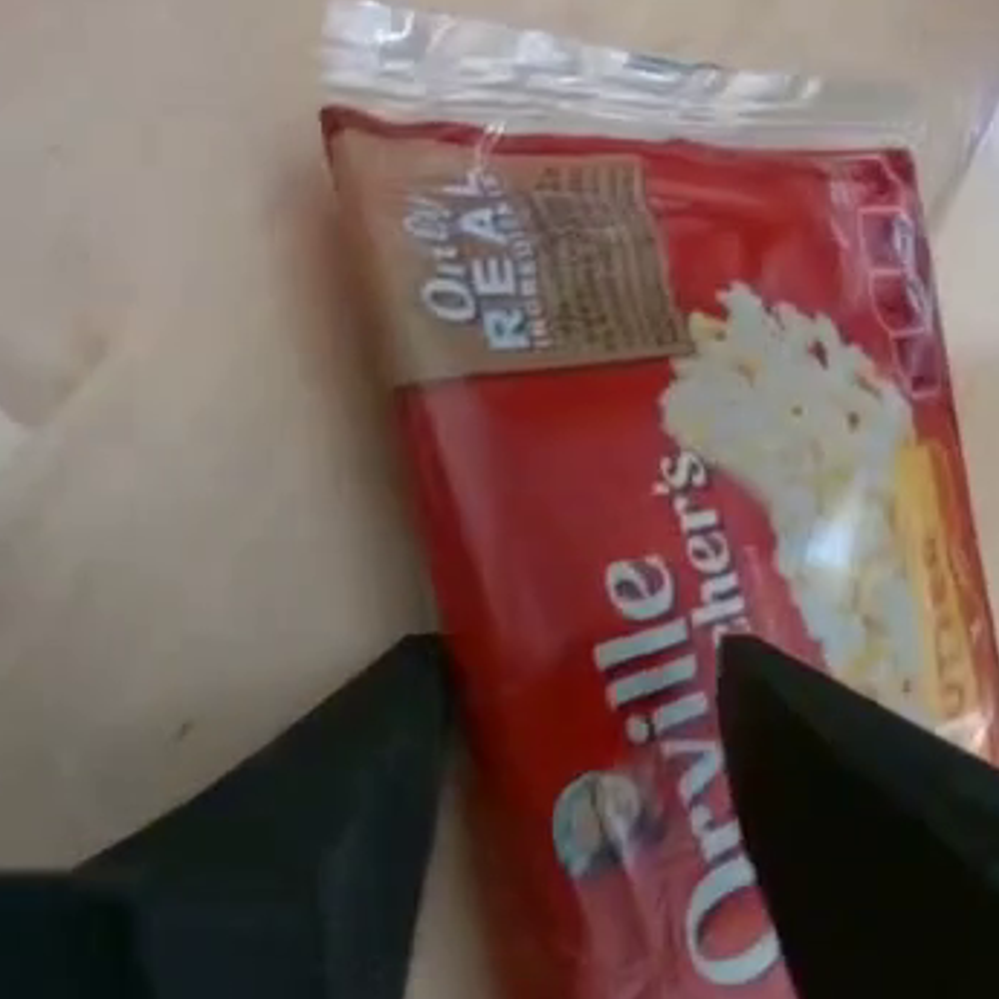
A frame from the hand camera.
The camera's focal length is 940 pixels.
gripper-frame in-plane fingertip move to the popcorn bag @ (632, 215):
0.004 metres to the right, then 0.050 metres up
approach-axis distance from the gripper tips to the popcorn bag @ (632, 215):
0.015 metres
